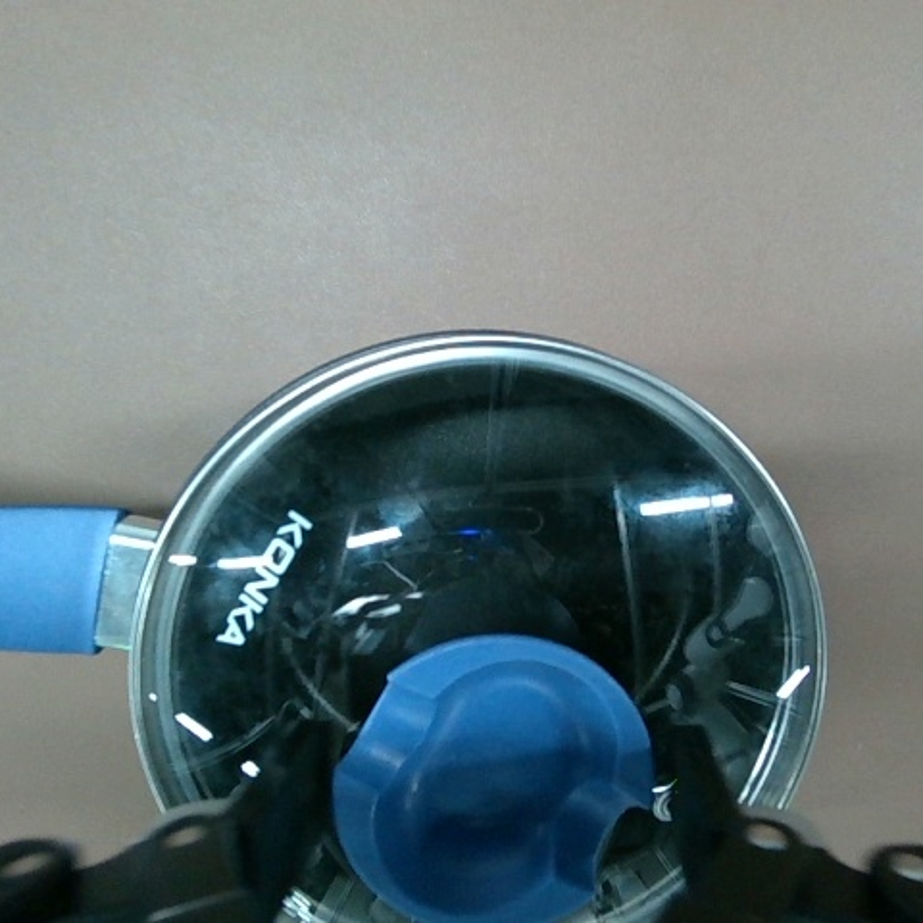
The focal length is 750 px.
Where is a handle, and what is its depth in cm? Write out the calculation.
Position in the image: (12, 575)
Endpoints: (24, 508), (24, 650)
Apparent span = 650 − 508 = 142 px
Real span ≈ 3.6 cm
Depth = focal length × real span ÷ apparent span = 750 × 3.6 ÷ 142 = 19.0 cm
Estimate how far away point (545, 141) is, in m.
0.251
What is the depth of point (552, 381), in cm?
17.7
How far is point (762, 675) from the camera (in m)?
0.194
